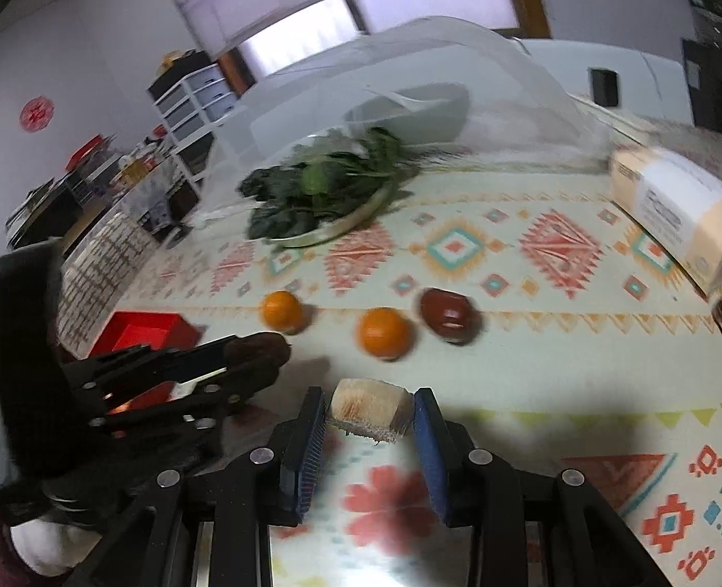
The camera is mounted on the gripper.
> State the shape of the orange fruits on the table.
Small and round
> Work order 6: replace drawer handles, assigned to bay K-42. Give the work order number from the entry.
Work order 6
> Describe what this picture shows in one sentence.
A black gripper holds a pale beige chunk above a patterned tablecloth with two small orange fruits, a reddish-brown oval item, and a plate of leafy greens near a sheer mesh cover.
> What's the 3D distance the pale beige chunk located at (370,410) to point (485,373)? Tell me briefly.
Around 100 mm.
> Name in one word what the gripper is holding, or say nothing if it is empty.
Chunk
